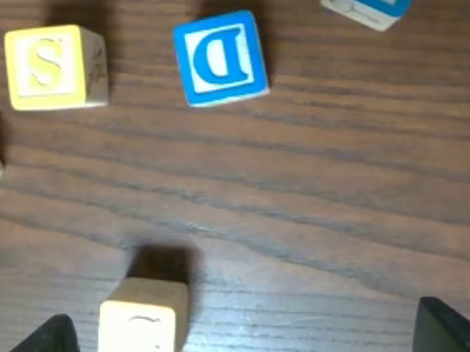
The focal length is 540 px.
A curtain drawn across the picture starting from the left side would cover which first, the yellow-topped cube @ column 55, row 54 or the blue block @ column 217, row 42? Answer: the yellow-topped cube
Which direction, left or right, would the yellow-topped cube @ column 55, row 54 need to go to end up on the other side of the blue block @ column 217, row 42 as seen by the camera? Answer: right
